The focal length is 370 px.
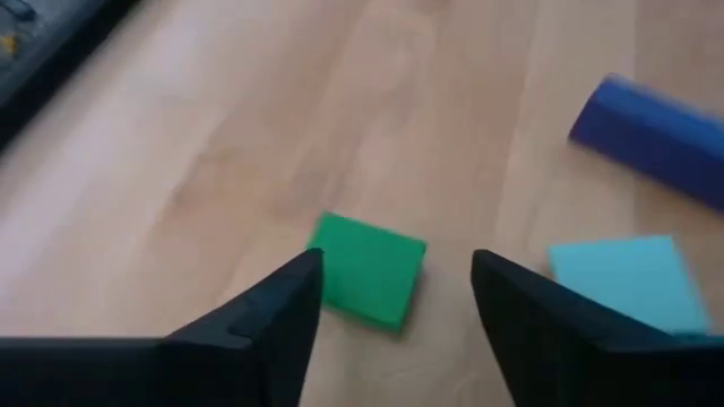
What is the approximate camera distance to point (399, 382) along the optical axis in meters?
0.12

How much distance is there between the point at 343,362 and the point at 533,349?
2.69 inches

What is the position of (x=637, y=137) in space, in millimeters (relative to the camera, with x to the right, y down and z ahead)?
(99, -25, 132)

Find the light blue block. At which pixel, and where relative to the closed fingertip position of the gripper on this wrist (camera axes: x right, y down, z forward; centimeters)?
[621,282], offset (6.6, 0.3, -0.2)

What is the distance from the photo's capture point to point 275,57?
204 mm

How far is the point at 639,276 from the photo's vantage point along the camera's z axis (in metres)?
0.11

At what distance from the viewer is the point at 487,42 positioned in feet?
0.61

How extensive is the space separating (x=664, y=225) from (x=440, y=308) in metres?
0.09

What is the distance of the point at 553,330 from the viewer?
0.07 meters

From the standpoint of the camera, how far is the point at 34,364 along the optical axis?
0.115ft

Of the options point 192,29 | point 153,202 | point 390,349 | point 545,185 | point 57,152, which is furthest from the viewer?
point 192,29

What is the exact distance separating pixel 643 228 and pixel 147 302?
0.622ft

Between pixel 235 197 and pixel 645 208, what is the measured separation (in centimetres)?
16.3

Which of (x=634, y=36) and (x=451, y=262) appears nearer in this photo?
(x=451, y=262)

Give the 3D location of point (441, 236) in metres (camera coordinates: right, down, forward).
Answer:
(0.029, 0.011, 0.140)

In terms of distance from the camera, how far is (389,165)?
15.9cm

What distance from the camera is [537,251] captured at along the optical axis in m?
0.13

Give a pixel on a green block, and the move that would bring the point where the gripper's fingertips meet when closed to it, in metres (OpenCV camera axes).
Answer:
(368, 271), offset (-0.009, 0.001, 0.007)

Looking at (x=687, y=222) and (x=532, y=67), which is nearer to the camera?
(x=687, y=222)
